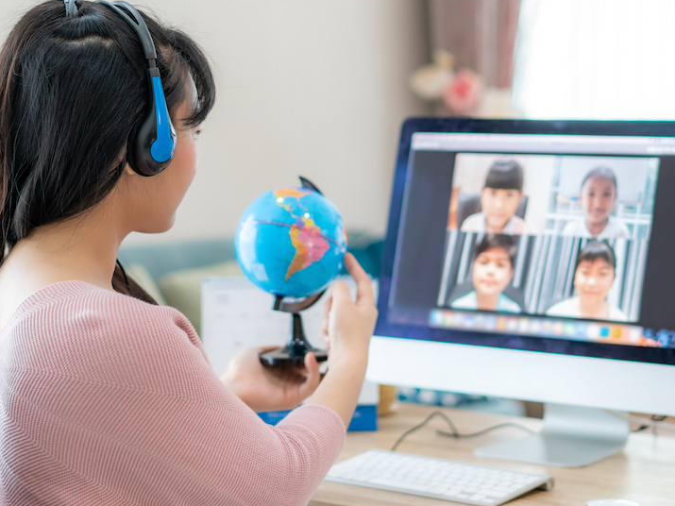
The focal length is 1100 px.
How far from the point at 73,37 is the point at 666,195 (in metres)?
0.81

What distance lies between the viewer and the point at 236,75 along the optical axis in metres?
2.99

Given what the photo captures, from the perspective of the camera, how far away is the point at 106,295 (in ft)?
3.21

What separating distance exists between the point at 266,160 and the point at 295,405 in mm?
1793

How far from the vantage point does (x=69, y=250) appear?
3.46 feet

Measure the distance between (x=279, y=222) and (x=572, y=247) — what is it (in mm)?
445

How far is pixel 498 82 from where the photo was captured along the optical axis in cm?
350

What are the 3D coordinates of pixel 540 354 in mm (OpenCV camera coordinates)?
(281, 141, 1507)

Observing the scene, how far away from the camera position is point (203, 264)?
289 centimetres

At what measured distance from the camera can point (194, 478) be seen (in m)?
0.96

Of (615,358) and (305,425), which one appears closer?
(305,425)

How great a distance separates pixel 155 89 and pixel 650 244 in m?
0.73

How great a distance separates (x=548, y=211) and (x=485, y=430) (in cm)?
37

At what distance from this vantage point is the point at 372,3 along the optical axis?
343 cm

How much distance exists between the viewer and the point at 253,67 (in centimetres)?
305

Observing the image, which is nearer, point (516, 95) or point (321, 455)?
point (321, 455)

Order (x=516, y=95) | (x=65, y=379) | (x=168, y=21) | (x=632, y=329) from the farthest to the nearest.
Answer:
(x=516, y=95) > (x=168, y=21) > (x=632, y=329) > (x=65, y=379)

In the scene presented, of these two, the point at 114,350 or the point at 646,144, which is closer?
the point at 114,350

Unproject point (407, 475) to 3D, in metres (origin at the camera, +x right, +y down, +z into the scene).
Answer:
(0.09, 0.28, 1.41)

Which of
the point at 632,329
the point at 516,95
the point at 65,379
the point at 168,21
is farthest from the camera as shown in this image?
the point at 516,95

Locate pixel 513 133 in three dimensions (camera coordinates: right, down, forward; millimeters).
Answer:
(254, -173, 1574)

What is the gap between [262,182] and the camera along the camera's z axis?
10.2 ft

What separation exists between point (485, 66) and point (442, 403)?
4.11 feet
